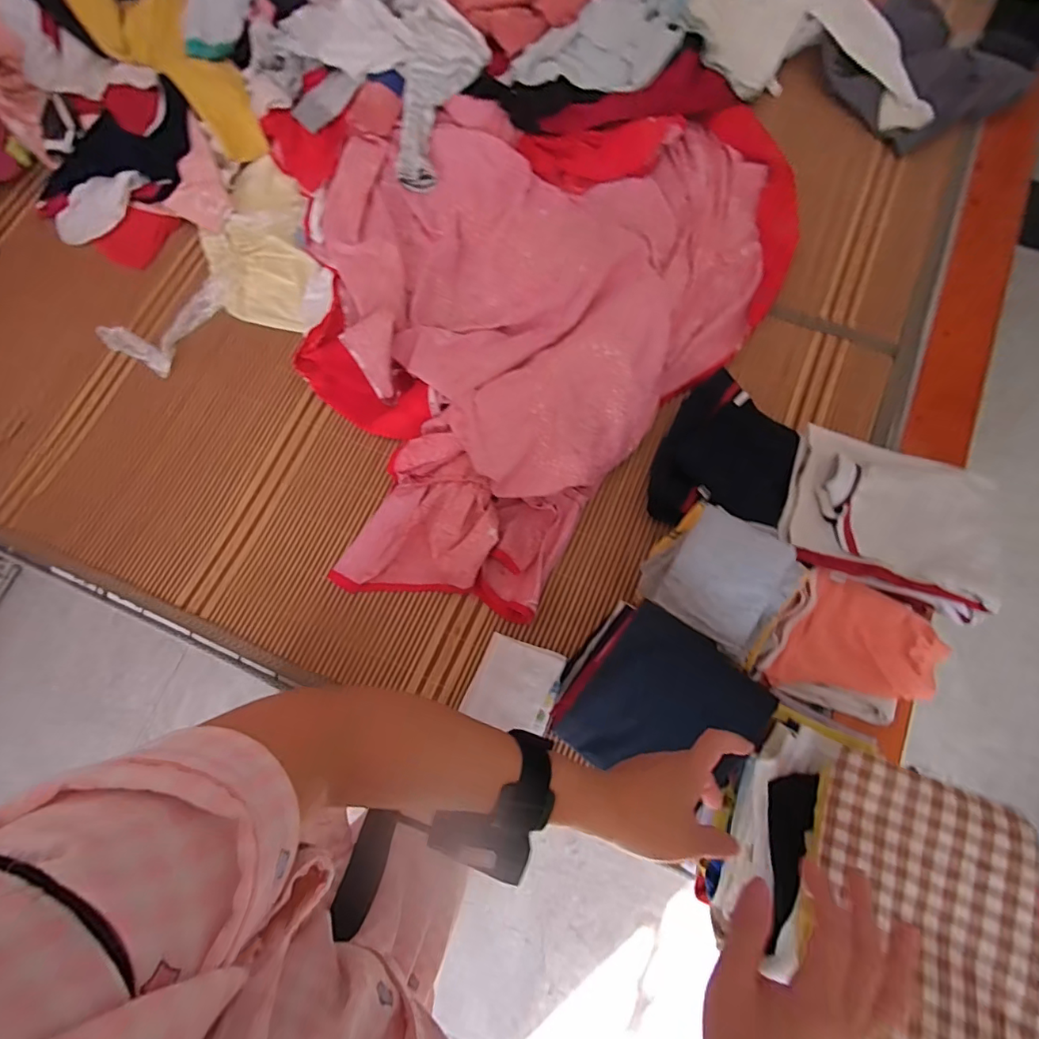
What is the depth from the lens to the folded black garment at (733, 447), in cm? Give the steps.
Opposite edges: (724, 368), (724, 509)
Physical span across the view ≈ 22.0 cm
Apparent span = 509 − 368 = 141 px
Focal length ≈ 500 px
Distance = focal length × physical span ÷ apparent span = 500 × 22.0 ÷ 141 = 78.0 cm
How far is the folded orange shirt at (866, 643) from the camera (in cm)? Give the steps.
Opposite edges: (784, 626), (936, 680)
Physical span across the view ≈ 23.2 cm
Apparent span = √((936 − 784)² + (680 − 626)²) = 161 px
Distance = focal length × physical span ÷ apparent span = 500 × 23.2 ÷ 161 = 72.0 cm
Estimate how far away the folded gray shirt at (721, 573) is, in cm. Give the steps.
Opposite edges: (666, 537), (778, 613)
Physical span across the view ≈ 17.3 cm
Apparent span = √((778 − 666)² + (613 − 537)²) = 135 px
Distance = focal length × physical span ÷ apparent span = 500 × 17.3 ÷ 135 = 64.1 cm
